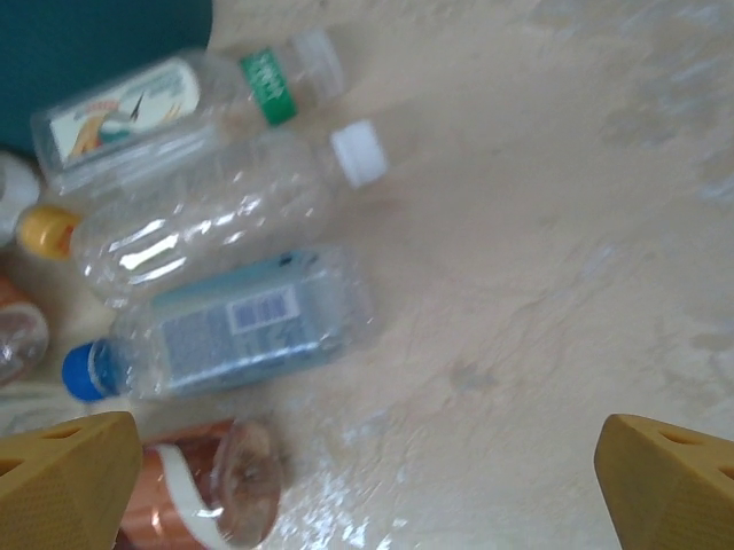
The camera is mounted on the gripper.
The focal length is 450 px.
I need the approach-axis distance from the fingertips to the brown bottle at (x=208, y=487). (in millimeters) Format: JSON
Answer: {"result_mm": 57}
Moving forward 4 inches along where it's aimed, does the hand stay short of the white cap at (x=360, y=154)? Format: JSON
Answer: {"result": true}
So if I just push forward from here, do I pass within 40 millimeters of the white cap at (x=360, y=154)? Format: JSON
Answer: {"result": true}
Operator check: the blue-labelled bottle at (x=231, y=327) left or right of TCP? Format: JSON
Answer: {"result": "left"}
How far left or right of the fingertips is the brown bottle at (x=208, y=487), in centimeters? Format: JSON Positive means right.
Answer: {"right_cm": -6.7}
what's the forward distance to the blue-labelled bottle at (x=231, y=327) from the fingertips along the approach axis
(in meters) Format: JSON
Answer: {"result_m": 0.103}
